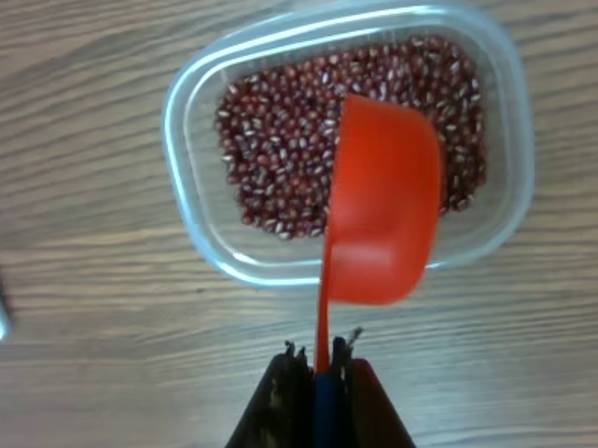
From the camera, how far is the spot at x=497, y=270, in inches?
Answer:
11.3 in
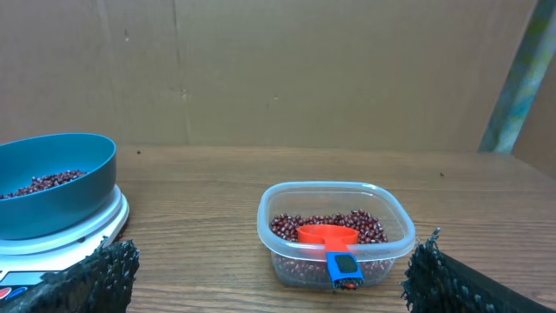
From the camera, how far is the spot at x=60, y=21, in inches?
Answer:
20.4 in
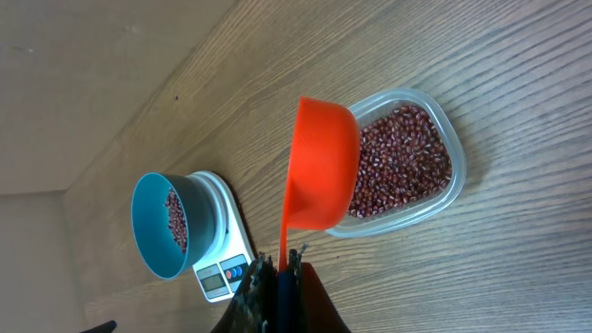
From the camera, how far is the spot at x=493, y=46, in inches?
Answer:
11.4 in
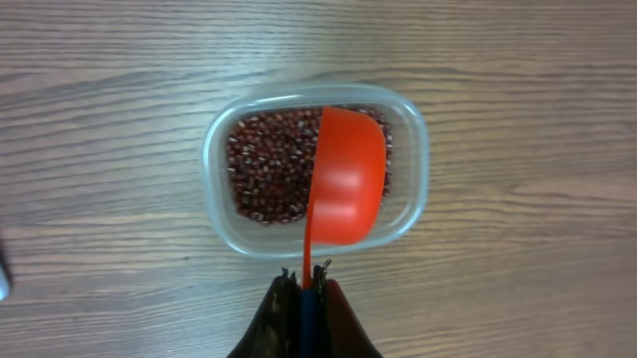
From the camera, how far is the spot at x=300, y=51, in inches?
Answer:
10.7 in
